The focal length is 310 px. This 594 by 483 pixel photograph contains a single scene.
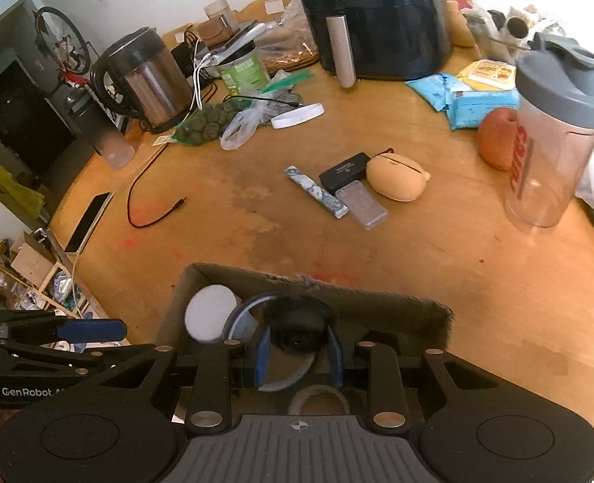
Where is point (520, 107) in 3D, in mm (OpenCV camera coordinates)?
(186, -115, 194)

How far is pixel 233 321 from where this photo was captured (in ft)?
0.79

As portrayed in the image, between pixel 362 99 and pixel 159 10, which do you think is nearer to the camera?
pixel 362 99

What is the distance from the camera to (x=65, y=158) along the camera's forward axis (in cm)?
325.3

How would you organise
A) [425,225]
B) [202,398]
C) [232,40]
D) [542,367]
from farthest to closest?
[232,40], [425,225], [542,367], [202,398]

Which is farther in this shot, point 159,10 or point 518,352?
point 159,10

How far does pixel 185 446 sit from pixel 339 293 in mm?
190

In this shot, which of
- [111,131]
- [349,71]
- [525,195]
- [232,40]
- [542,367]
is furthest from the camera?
[111,131]

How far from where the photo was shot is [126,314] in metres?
0.39

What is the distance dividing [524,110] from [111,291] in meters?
0.56

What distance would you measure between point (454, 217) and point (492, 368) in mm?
166

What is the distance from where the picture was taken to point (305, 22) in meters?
0.63

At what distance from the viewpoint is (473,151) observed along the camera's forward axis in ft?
1.16

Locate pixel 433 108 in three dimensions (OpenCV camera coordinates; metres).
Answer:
(0.215, -0.213, 0.427)

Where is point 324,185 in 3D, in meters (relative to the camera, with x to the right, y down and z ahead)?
(0.034, -0.069, 0.381)

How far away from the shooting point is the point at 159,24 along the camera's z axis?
3.734 ft

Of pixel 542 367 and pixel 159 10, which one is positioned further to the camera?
pixel 159 10

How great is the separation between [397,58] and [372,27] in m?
0.07

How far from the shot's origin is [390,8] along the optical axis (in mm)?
386

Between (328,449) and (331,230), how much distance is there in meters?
0.31

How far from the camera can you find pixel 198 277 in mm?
289

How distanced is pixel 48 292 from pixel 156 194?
1.55 m

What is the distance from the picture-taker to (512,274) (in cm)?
25.2
